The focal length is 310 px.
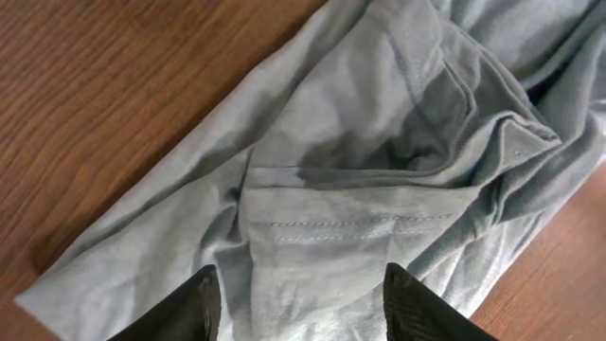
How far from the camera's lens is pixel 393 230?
143 mm

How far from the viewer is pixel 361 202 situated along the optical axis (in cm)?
14.0

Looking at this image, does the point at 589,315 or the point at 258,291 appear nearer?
the point at 258,291

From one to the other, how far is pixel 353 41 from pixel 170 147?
101mm

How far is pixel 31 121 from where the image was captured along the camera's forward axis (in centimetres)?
13.7

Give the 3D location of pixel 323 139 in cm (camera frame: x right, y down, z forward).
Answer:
(0.9, -1.5, 15.1)

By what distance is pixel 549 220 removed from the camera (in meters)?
0.202

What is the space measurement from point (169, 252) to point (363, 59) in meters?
0.132

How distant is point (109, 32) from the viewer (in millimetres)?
136

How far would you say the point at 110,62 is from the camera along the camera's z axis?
13.9 cm

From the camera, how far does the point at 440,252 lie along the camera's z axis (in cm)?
17.0

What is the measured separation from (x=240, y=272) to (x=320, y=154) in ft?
0.239

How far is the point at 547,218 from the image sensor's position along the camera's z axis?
0.193m

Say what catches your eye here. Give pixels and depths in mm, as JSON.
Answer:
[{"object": "pale blue-grey T-shirt", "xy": [360, 142], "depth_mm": 153}]

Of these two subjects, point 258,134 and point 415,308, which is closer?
point 415,308

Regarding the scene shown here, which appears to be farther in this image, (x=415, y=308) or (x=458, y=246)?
(x=458, y=246)

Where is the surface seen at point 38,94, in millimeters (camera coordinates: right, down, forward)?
(-118, -34, 135)

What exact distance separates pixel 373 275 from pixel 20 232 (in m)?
0.169
